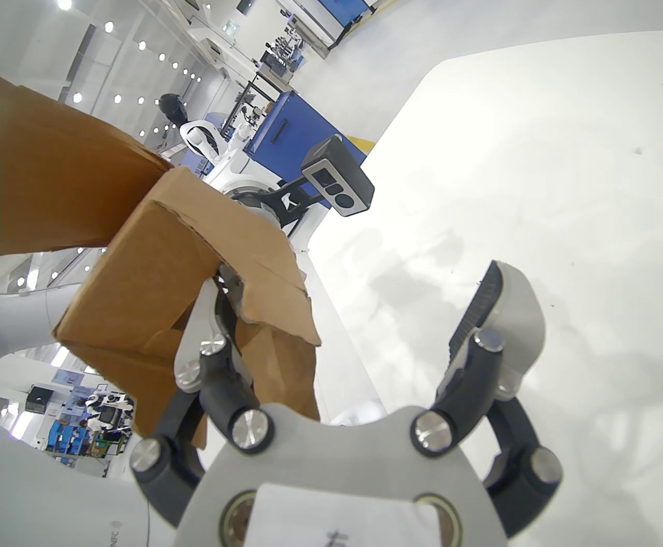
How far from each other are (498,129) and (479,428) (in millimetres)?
425

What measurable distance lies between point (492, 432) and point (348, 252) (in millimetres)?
382

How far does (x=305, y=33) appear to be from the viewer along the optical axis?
15.337 ft

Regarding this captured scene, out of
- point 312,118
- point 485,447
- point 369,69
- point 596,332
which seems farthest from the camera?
point 369,69

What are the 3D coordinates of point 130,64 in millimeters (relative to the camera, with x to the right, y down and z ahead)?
(-4158, -3963, 4508)

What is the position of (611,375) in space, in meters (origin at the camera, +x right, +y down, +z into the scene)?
(0.225, 0.092, 0.192)

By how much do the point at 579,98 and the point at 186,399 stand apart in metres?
0.51

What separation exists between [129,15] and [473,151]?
6814 mm

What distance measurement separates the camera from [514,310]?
76 mm

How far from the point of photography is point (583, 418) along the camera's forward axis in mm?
194

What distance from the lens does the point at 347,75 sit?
3595 mm

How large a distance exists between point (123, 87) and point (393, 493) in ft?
24.05

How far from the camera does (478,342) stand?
0.07 m

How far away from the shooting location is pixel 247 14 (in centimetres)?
477.4

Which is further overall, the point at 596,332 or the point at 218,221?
the point at 596,332

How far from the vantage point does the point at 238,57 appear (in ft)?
16.40

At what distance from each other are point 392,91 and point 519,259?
101.85 inches

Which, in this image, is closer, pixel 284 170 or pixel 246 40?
pixel 284 170

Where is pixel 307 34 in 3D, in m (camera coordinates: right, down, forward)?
(-0.606, -4.484, 4.687)

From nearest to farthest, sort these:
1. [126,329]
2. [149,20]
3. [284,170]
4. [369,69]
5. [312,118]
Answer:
[126,329] < [312,118] < [284,170] < [369,69] < [149,20]

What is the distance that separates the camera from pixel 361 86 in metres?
2.97

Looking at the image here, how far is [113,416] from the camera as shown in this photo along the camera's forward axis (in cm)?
413.3
